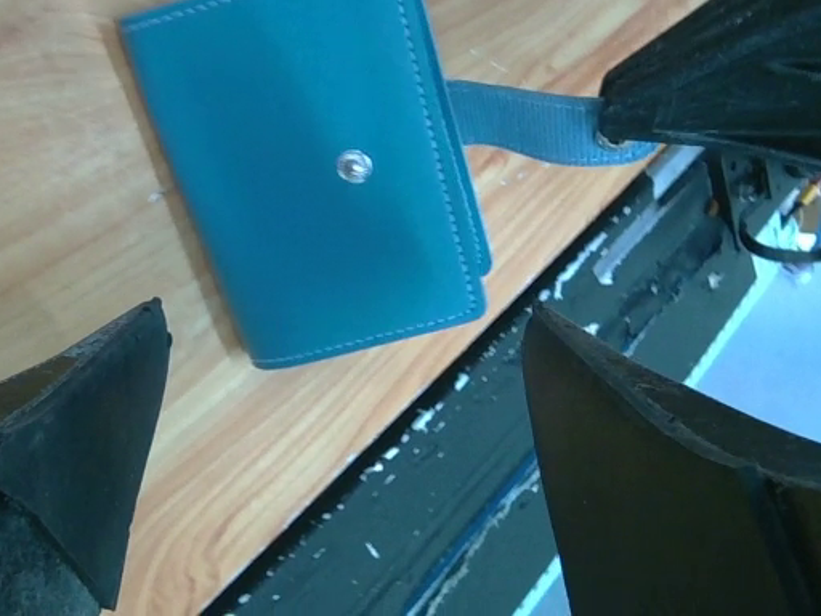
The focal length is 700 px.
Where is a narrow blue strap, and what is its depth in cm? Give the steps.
Position in the image: (526, 119)
Edge pixels: (546, 163), (554, 96)
Size in the image = sqrt((554 - 546)^2 + (163 - 96)^2) = 67 px
True size: about 1.7 cm
Depth = focal length * true size / size in the image = 700 * 1.7 / 67 = 17.8 cm
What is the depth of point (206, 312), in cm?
20.5
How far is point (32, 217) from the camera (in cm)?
17.3
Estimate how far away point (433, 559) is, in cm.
27.6
